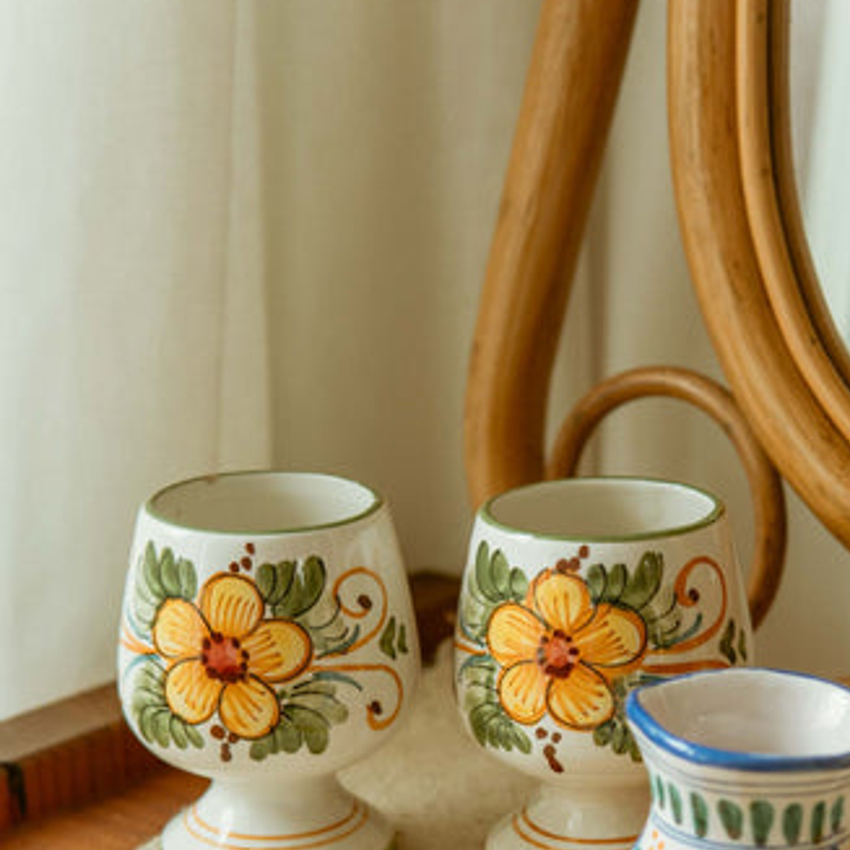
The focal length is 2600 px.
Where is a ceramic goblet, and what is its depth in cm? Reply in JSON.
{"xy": [266, 674], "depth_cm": 72.4}
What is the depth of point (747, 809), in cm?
63.6
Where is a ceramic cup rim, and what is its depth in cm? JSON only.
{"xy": [757, 755], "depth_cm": 64.7}
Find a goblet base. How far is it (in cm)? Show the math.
Position in the image: (276, 843)
Edge pixels: (162, 848), (393, 838)
Span in pixels = √((393 - 162)² + (848 - 838)²) = 231 px
Physical span ≈ 6.8 cm
Distance from the camera = focal length × physical span / span in pixels = 2600 × 6.8 / 231 = 76.5 cm
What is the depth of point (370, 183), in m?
0.946
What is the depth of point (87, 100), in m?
0.791
